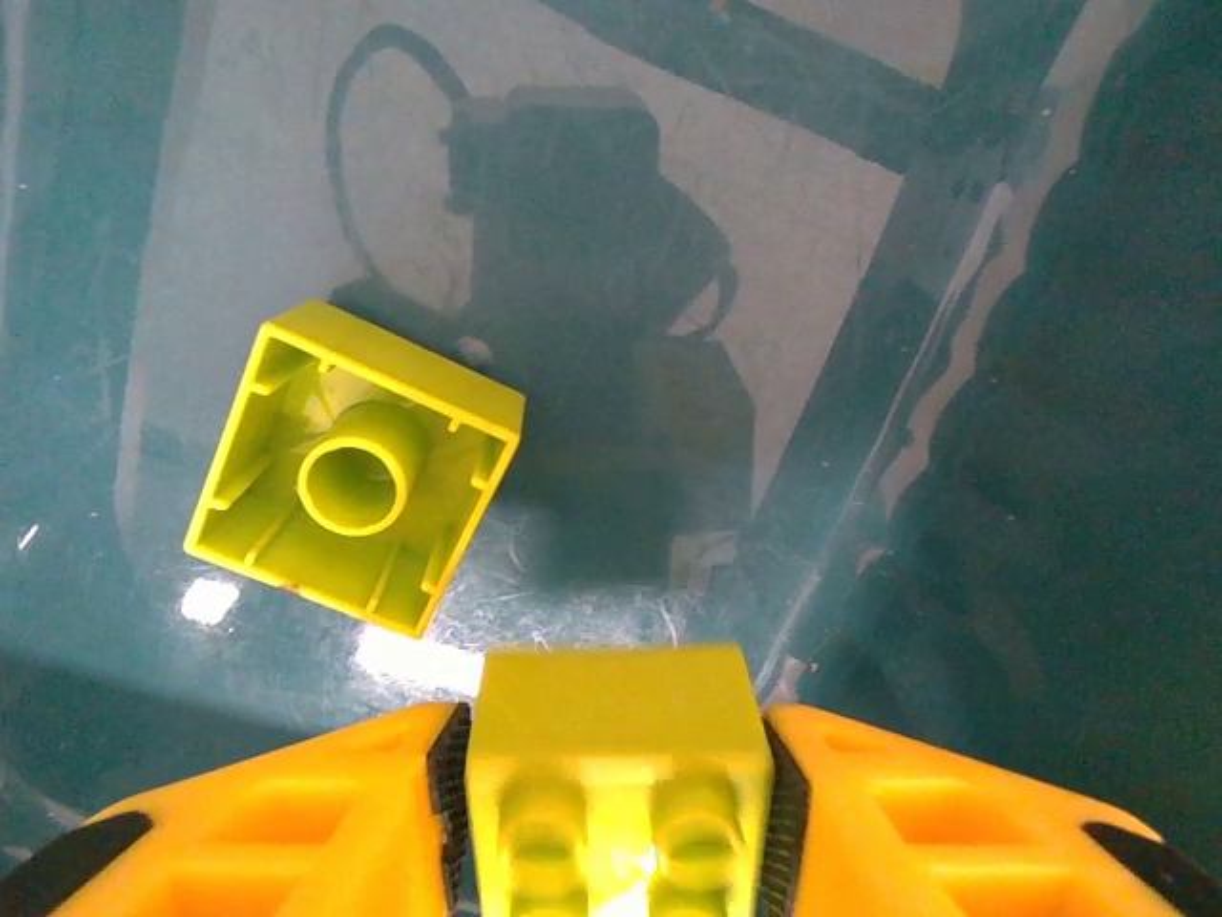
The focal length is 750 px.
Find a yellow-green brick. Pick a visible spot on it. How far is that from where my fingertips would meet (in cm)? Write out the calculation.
Where the fingertips would meet: at (611, 738), depth ≈ 9.4 cm
Yellow-green brick: at (608, 780), depth ≈ 7.7 cm
Ahead = object depth - fingertip depth = 7.7 - 9.4 = -1.7 cm
Right of the fingertips ≈ -0.1 cm
Down from the fingertips ≈ -0.2 cm
Total distance = √(ahead² + right² + down²) = √((-1.7)² + (-0.1)² + (-0.2)²) = 1.7 cm
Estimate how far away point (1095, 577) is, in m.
0.088
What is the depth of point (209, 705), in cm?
12.6
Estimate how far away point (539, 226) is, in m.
0.102
